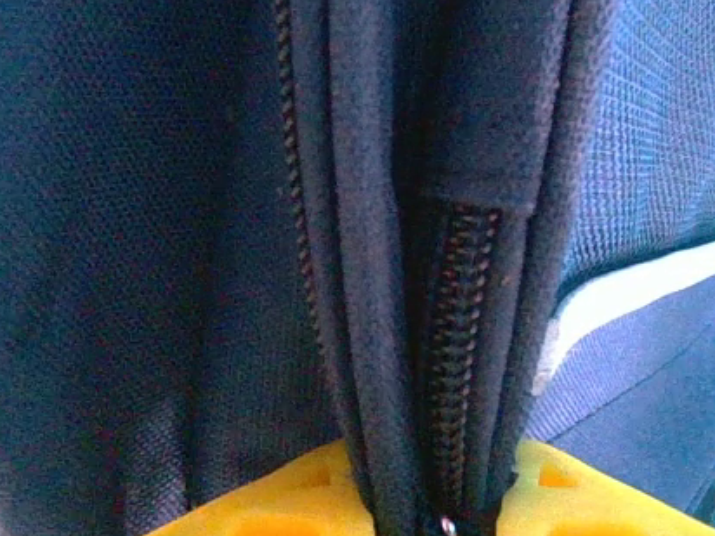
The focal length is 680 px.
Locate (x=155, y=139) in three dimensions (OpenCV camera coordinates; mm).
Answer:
(-27, -17, 94)

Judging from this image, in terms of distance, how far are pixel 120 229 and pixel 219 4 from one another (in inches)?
1.33

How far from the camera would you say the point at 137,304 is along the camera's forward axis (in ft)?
0.34

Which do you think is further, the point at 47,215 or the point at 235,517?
the point at 47,215

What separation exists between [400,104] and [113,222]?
0.157ft

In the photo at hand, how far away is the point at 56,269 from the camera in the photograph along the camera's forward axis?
0.10 m

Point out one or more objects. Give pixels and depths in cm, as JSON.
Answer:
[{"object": "backpack", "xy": [136, 80], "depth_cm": 9.0}, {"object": "zipper track", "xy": [464, 306], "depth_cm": 7.0}]

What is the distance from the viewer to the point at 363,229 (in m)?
0.07

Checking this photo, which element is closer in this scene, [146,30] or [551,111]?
[551,111]

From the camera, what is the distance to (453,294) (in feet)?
0.23

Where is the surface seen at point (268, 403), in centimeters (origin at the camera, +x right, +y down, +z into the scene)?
(-1.3, 2.0, 10.3)

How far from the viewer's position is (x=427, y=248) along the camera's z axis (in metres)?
0.07

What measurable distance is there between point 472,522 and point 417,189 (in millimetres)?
38

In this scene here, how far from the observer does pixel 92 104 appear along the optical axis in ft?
0.29

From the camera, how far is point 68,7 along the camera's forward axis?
0.08 meters

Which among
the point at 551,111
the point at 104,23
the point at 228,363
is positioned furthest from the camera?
the point at 228,363

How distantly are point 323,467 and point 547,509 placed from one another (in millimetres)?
27

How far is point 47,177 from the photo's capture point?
0.300ft
